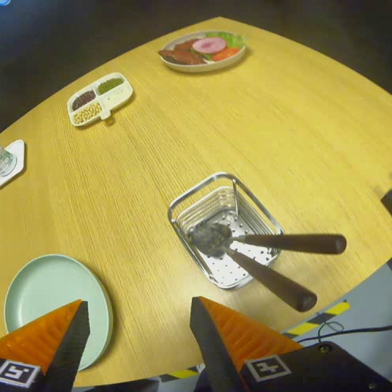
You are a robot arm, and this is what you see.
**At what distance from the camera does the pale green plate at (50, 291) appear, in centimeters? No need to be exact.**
30

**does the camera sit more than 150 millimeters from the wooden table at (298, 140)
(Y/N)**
Y

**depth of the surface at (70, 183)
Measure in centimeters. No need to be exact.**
41

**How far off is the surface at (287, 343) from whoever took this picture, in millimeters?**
90

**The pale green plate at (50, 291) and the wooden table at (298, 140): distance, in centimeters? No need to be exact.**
42

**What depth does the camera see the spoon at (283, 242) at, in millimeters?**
158

